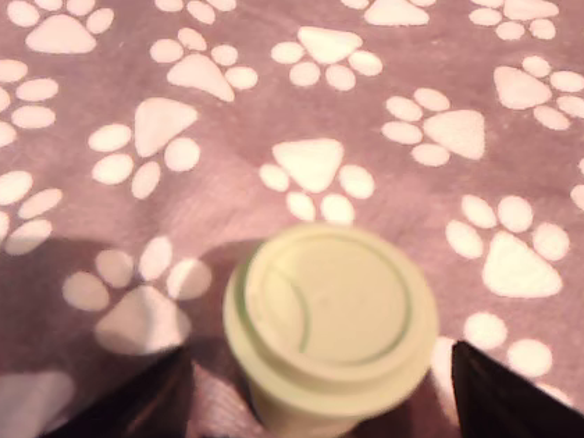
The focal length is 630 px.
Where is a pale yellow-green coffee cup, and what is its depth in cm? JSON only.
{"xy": [333, 320], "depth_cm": 10.1}
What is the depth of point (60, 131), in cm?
17.3
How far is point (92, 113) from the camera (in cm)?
17.8
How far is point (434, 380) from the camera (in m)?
0.14
